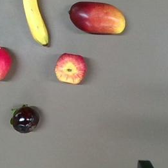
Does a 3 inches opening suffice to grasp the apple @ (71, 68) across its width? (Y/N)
Y.
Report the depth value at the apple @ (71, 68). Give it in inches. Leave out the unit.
20.4
